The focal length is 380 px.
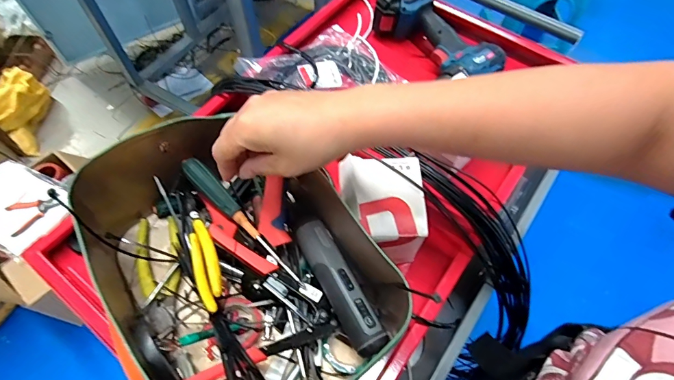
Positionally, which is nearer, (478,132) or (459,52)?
(478,132)

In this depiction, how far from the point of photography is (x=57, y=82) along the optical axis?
1.749 m

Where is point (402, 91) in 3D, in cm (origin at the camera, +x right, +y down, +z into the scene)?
(5.1, -7.7, 29.9)

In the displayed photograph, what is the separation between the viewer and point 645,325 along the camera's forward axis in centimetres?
19.6

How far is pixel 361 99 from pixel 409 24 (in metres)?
0.402

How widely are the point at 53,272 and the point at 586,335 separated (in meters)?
0.539

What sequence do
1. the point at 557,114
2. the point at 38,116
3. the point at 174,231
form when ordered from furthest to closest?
the point at 38,116, the point at 174,231, the point at 557,114

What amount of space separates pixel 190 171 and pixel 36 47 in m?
1.868

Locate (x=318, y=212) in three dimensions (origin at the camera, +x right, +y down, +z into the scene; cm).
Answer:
(-2.1, 2.5, 43.6)

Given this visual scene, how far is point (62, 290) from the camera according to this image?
42.7cm

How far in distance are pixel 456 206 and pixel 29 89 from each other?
6.005 ft

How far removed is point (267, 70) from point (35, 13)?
5.049ft

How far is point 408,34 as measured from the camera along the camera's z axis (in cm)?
64.7

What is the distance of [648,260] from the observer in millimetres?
430

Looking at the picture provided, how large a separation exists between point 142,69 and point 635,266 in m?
1.886

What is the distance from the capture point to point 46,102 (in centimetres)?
162.7

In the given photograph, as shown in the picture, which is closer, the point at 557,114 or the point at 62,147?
the point at 557,114

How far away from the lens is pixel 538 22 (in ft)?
2.275

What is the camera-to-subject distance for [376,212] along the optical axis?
41.0 cm

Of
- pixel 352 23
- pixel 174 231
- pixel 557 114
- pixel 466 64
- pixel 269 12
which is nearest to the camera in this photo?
pixel 557 114

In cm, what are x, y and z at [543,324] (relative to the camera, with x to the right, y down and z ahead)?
(26.0, 17.0, 48.4)

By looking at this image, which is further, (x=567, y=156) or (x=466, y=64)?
(x=466, y=64)

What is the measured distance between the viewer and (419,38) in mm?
649
